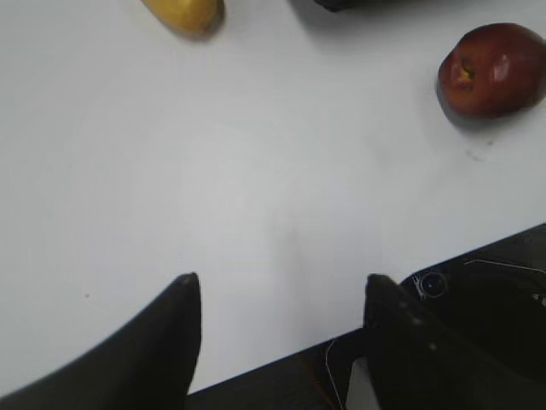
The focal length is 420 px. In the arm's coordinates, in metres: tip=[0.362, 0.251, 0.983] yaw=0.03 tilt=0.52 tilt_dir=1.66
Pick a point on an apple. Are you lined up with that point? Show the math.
Apple: at (493, 67)
Going straight down, the gripper lands at: (286, 275)
Error right in the image ≈ 0.143 m
Error up in the image ≈ 0.147 m
Image right, in the arm's axes = (cos(yaw), sin(yaw)) = (cos(0.03), sin(0.03)) = (1.000, 0.030)
Image up, in the arm's axes = (-sin(yaw), cos(yaw)) = (-0.030, 1.000)
Move = error right · image right + error up · image up = 0.143 · (1.000, 0.030) + 0.147 · (-0.030, 1.000) = (0.139, 0.151) m
Target = tip + move = (0.362, 0.251) + (0.139, 0.151) = (0.501, 0.402) m
Length of the move = √(0.139² + 0.151²) = 0.205 m
Lined up (within 0.02 m)? 0.205 ≥ 0.02, so no
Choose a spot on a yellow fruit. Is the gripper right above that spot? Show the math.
Yellow fruit: at (186, 13)
Going straight down, the gripper lands at: (286, 275)
Error right in the image ≈ -0.084 m
Error up in the image ≈ 0.213 m
Image right, in the arm's axes = (cos(yaw), sin(yaw)) = (cos(0.03), sin(0.03)) = (1.000, 0.030)
Image up, in the arm's axes = (-sin(yaw), cos(yaw)) = (-0.030, 1.000)
Move = error right · image right + error up · image up = -0.084 · (1.000, 0.030) + 0.213 · (-0.030, 1.000) = (-0.090, 0.210) m
Target = tip + move = (0.362, 0.251) + (-0.090, 0.210) = (0.272, 0.461) m
Length of the move = √((-0.090)² + 0.210²) = 0.228 m
Lined up (within 0.02 m)? 0.228 ≥ 0.02, so no
